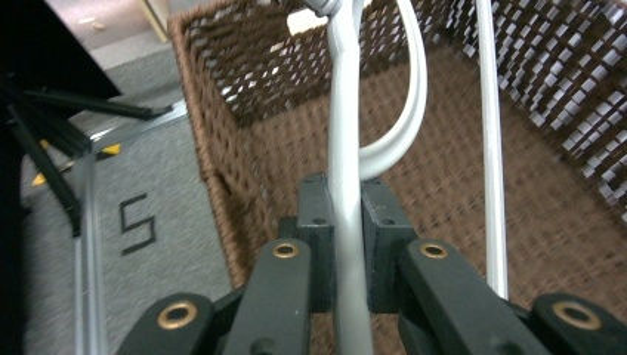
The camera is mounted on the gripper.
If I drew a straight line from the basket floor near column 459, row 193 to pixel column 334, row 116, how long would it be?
0.191 m
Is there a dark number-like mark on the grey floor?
Yes, a dark mark shaped like a 5 is on the grey floor.
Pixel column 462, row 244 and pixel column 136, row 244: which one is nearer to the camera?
Pixel column 462, row 244
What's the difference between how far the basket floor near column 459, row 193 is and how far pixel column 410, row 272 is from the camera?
0.192 m
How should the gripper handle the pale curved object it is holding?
Keep a steady, moderate grip on its smooth shaft so it doesn't slip or twist, and move it clear of the basket's sides.
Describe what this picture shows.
A black gripper holds a smooth, pale, curved object over a brown woven basket, with a grey carpet-like floor and metal framing to the left.
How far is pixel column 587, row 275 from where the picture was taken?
0.222 m
